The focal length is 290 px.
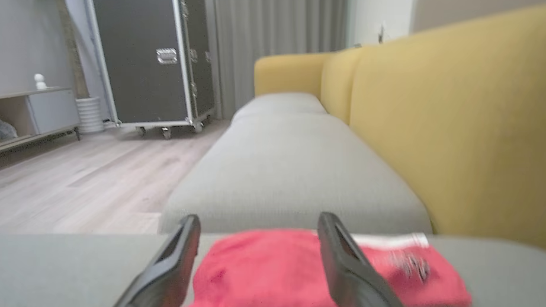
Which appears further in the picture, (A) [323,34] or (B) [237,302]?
(A) [323,34]

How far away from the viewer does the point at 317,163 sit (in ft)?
2.444

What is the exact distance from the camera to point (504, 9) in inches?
37.67

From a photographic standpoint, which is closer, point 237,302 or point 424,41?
point 237,302

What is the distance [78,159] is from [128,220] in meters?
1.258

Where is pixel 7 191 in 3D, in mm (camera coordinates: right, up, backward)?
(-1536, -209, -1554)

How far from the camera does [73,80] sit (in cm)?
315.7

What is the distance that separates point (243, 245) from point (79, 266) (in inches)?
8.38

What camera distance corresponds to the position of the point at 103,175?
177.6 centimetres

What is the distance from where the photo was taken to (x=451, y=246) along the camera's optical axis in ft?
1.291

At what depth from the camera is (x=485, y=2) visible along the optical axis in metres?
1.051

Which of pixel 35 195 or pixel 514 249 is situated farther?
pixel 35 195

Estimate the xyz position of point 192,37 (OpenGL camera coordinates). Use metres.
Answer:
(-0.719, 1.024, -2.735)

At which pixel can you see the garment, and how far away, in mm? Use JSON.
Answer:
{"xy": [260, 301], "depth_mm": 203}

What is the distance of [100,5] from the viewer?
7.812 ft

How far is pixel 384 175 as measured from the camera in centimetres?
69.9

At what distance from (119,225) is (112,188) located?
475 mm

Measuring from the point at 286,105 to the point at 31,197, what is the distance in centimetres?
155.2
